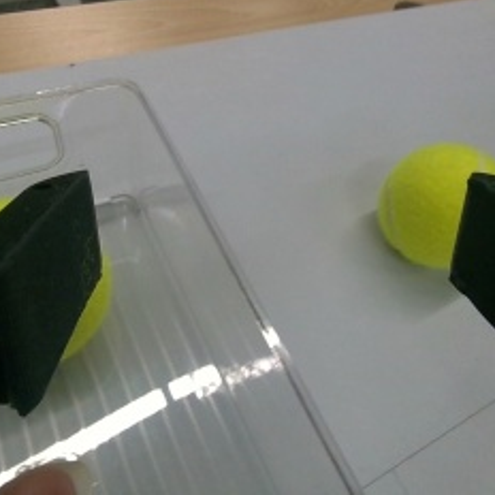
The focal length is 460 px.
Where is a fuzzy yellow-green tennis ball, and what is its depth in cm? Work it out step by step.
Position in the image: (425, 188)
Opposite edges: (399, 251), (465, 146)
Span in pixels = √((465 - 399)² + (251 - 146)²) = 124 px
True span ≈ 6.1 cm
Depth = focal length · true span / span in pixels = 460 · 6.1 / 124 = 22.6 cm
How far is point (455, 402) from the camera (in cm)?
22.1
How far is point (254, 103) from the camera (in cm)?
31.8
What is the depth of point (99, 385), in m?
0.20
